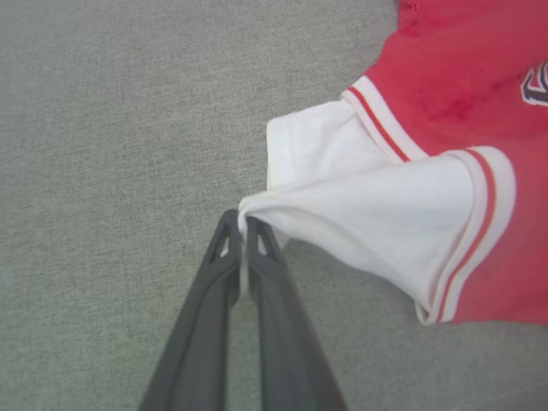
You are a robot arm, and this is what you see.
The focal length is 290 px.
Q1. How far into the scene is pixel (x=56, y=387), counting from the camera? I need it in centimeters. Return JSON.
A1. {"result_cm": 12.9}

Q2. How far into the scene is pixel (x=406, y=357), counting from the camera? I need it in centimeters. Return JSON.
A2. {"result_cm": 13.2}

Q3. How far into the scene is pixel (x=137, y=381), counting from the camera? I need it in centimeters. Return JSON.
A3. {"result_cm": 13.0}

